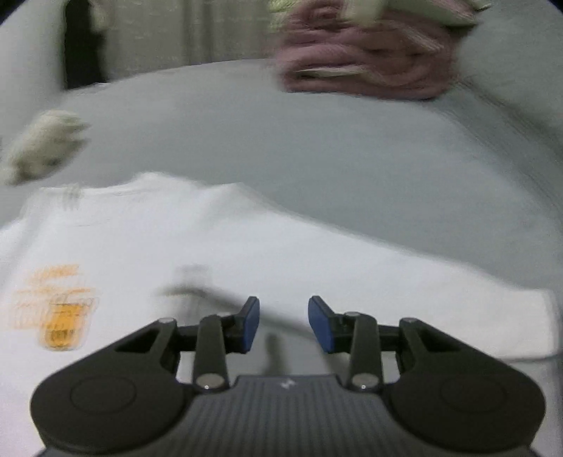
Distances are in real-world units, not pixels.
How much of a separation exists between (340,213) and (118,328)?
23.9 cm

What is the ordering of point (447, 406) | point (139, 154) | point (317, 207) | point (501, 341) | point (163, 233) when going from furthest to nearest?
point (139, 154)
point (317, 207)
point (163, 233)
point (501, 341)
point (447, 406)

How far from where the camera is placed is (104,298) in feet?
0.62

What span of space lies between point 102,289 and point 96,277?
1.9 cm

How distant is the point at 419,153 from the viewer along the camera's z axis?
14.86 inches

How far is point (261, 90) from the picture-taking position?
599 millimetres

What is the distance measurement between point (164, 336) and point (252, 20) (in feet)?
7.61

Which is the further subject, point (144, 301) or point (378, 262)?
point (378, 262)

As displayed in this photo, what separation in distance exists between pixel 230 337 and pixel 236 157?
308 mm

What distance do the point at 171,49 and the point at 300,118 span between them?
6.708 ft

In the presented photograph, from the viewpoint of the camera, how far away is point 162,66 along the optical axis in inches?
66.05

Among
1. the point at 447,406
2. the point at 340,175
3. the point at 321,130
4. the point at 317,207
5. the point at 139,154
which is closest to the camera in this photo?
the point at 447,406

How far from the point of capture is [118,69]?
159.7 cm

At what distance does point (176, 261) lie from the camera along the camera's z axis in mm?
212

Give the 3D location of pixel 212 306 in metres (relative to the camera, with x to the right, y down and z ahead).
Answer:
(-0.058, 0.049, 0.192)

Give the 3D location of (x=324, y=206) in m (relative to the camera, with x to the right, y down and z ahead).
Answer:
(0.040, -0.040, 0.280)

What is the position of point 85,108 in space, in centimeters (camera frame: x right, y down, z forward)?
(-76.1, -50.8, 66.5)

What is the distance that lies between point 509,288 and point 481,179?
217 millimetres

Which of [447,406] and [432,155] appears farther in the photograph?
[432,155]

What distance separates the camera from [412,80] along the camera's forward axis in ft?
1.92

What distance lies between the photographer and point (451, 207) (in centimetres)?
28.4

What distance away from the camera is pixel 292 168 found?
33.1 cm
